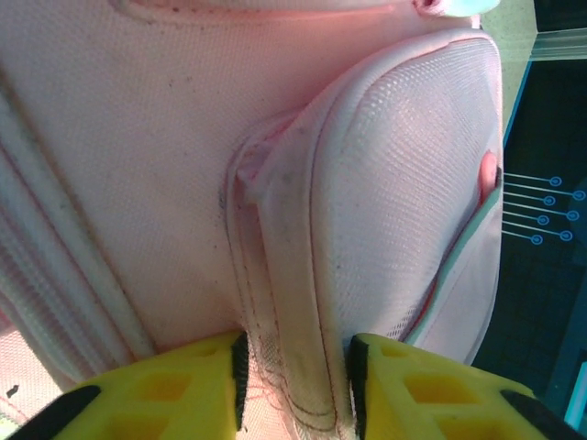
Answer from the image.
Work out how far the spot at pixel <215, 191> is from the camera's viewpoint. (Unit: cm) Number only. 8.2
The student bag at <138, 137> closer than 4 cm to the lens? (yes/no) no
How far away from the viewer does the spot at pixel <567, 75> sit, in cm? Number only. 65.7
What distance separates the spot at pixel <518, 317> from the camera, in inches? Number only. 25.0
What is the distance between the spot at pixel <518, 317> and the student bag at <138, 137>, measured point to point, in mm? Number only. 738
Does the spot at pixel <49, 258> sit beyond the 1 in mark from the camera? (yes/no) yes
